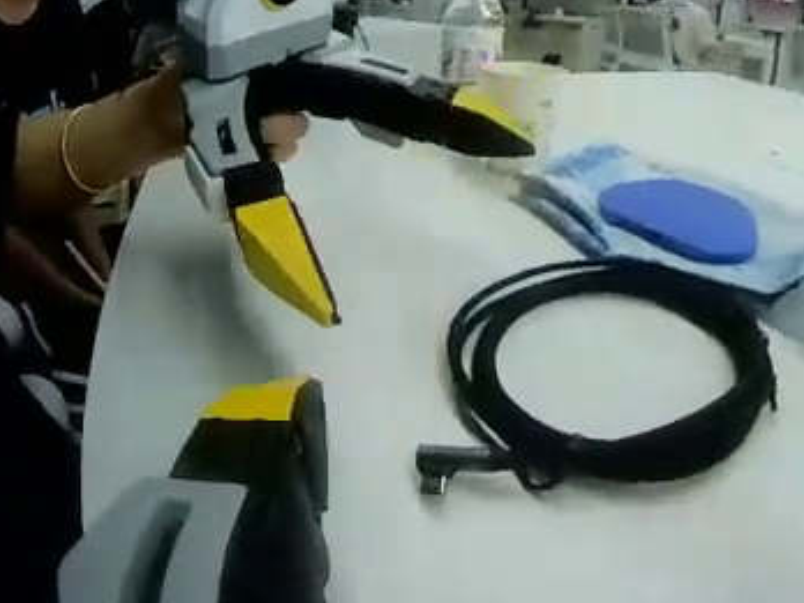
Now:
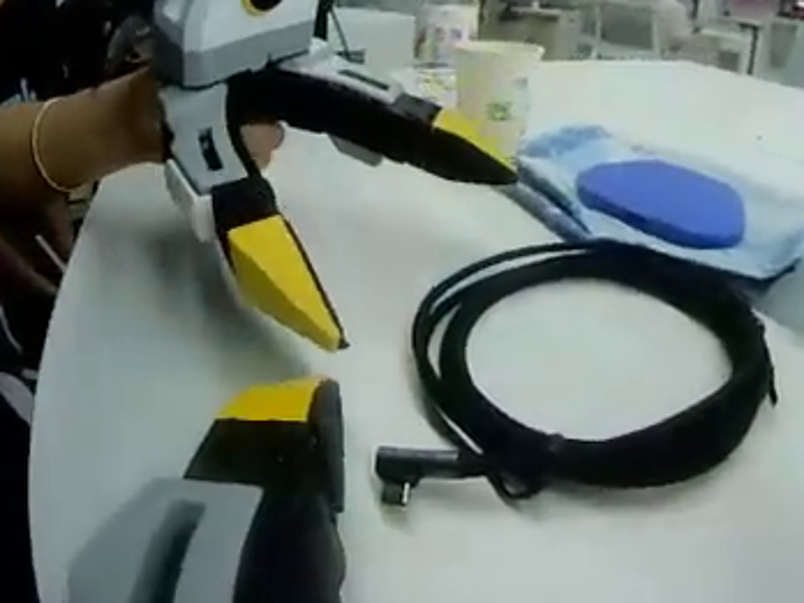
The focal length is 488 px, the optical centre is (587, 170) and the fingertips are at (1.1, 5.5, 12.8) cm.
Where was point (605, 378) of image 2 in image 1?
[623, 384]
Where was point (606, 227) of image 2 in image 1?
[625, 244]
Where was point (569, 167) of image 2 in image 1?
[591, 186]
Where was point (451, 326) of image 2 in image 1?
[482, 336]
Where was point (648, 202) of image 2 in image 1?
[664, 219]
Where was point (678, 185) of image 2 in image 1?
[693, 203]
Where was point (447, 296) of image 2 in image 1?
[479, 309]
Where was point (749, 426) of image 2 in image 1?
[749, 431]
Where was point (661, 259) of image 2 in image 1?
[675, 275]
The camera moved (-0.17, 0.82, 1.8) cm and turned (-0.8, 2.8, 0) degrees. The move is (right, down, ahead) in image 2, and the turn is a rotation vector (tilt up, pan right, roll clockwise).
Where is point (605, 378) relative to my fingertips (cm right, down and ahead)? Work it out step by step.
In image 1: (623, 384)
Lens distortion: small
Corrected for the turn = (623, 384) rotated by (0.8, -2.8, 0) degrees = (599, 375)
Parallax in x = 599 - 605 = -6 px, too small to triangulate
Estimated depth ~ 16.7 cm
Right of the camera ~ 0.7 cm
Down from the camera ~ 7.6 cm
Offset = (right, down, depth) - fingertips = (0.7, 7.6, 16.7) - (1.1, 5.5, 12.8) = (-0.4, 2.1, 3.9) cm
Would closing now pinch that exact spot? no
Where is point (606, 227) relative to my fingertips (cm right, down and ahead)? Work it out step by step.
In image 1: (625, 244)
Lens distortion: small
Corrected for the turn = (625, 244) rotated by (0.8, -2.8, 0) degrees = (601, 237)
Parallax in y = 237 - 227 = 10 px
Pixels from centre = 237 - 170 = 67 px
Depth = (focal length * move down - pixels from centre * move ahead) / parallax = (488 * 0.82 - 67 * 1.8) / 10 = (400.16 - 120.6) / 10 = 279.56 / 10 = 28.0 cm
Right of the camera = (x - centre x) * depth / focal length = (606 - 587) * 28.0 / 488 = 1.1 cm
Down from the camera = (y - centre y) * depth / focal length = (227 - 170) * 28.0 / 488 = 3.3 cm
Offset = (right, down, depth) - fingertips = (1.1, 3.3, 28.0) - (1.1, 5.5, 12.8) = (0.0, -2.2, 15.2) cm
Would closing now pinch that exact spot? no
